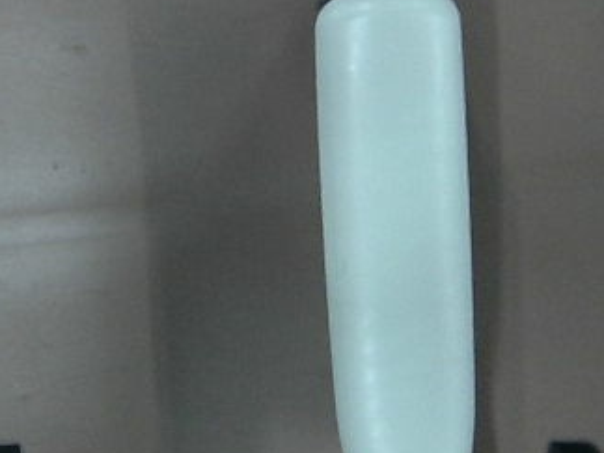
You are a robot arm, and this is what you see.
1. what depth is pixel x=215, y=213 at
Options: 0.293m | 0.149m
0.293m
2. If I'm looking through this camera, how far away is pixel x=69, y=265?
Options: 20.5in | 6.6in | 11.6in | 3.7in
11.6in
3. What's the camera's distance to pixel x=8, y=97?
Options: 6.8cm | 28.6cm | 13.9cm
28.6cm
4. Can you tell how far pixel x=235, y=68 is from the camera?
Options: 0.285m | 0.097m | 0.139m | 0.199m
0.285m
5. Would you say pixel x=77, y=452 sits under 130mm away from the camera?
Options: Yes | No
No
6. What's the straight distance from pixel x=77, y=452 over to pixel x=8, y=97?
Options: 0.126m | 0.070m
0.126m
